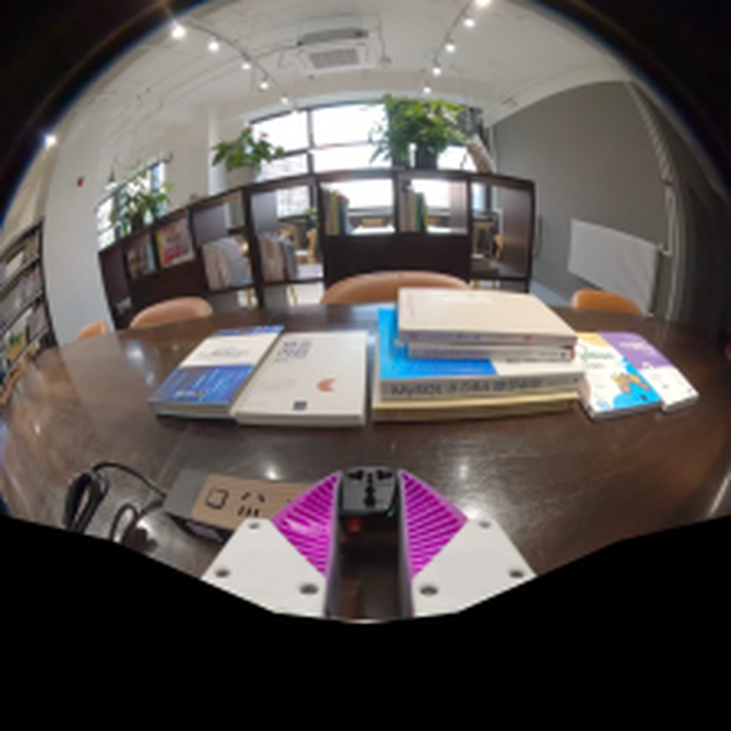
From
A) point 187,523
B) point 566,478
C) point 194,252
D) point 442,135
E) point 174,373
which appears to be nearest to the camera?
point 187,523

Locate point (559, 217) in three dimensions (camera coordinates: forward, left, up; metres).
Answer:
(2.934, -2.764, 2.108)

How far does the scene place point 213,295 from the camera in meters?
1.626

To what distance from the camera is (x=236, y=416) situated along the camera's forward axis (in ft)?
1.065

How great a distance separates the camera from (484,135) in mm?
4148

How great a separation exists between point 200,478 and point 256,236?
4.987 ft

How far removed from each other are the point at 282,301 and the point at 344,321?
1508 mm

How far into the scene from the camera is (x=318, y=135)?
14.936 feet

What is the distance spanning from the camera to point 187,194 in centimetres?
439.9

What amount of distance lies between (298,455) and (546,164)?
4.824 metres

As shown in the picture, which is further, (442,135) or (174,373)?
(442,135)

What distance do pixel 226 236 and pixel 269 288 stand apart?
0.684m

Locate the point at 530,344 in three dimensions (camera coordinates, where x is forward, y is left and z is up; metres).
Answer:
(0.309, -0.201, 0.025)

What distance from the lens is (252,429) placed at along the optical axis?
0.319m

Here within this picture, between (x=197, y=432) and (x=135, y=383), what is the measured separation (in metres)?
0.271

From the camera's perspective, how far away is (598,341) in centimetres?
44.0

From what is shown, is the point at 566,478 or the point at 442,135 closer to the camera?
the point at 566,478

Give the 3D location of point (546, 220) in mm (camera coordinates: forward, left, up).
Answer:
(3307, -2781, 2224)

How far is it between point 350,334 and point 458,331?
0.713 feet

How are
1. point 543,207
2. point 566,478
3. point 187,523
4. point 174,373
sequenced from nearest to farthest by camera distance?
point 187,523 → point 566,478 → point 174,373 → point 543,207

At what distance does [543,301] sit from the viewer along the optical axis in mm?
3294

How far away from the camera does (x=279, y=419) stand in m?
0.320

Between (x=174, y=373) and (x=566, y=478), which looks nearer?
(x=566, y=478)
